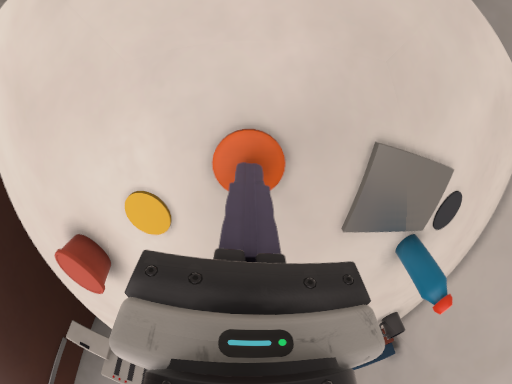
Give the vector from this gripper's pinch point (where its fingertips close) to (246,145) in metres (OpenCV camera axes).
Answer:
(-0.002, -0.024, 0.000)

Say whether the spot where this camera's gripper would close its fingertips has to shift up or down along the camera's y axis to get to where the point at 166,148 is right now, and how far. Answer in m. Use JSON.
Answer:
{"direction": "up", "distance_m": 0.025}

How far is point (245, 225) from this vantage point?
0.095m

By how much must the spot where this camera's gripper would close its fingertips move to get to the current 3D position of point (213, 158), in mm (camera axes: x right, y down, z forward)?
(-33, -14, 7)

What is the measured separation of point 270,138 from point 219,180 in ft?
0.209

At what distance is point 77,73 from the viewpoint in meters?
0.116

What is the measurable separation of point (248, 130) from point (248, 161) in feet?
0.095

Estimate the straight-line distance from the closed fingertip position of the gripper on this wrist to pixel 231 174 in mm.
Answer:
23

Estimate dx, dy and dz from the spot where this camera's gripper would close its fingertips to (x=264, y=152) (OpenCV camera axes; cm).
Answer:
(1.4, -1.8, 0.4)

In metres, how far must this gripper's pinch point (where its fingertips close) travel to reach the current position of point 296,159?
0.051

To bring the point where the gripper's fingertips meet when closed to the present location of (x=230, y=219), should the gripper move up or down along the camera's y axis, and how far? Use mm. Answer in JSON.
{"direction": "down", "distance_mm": 31}

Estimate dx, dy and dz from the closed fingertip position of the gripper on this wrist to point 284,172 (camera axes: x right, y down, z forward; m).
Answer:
(0.035, -0.002, 0.024)

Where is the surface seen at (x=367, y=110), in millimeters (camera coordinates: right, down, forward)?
(110, -81, 157)

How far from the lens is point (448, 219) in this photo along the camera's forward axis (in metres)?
0.243

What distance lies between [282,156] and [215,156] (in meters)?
0.062

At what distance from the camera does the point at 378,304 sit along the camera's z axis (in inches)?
16.28

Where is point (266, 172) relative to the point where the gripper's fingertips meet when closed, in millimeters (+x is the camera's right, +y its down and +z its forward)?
(16, -1, 15)

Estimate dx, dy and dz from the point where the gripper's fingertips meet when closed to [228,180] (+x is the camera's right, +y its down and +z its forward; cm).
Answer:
(-2.0, 0.6, 1.8)

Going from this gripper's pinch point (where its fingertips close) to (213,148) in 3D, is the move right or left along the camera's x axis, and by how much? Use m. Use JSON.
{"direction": "left", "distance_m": 0.034}

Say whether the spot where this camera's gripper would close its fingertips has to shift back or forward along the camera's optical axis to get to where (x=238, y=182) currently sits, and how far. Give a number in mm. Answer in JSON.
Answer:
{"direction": "back", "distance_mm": 38}
